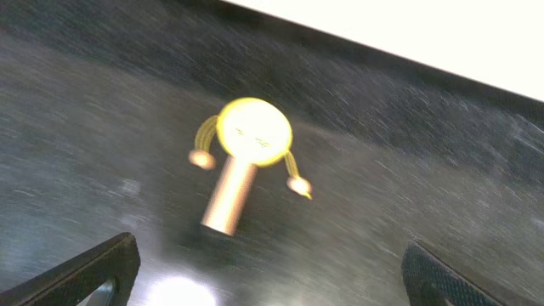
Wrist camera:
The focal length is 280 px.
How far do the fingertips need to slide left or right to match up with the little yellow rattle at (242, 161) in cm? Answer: left: 2
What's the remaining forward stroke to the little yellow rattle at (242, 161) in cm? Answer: 10
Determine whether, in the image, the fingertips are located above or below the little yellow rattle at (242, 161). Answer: below
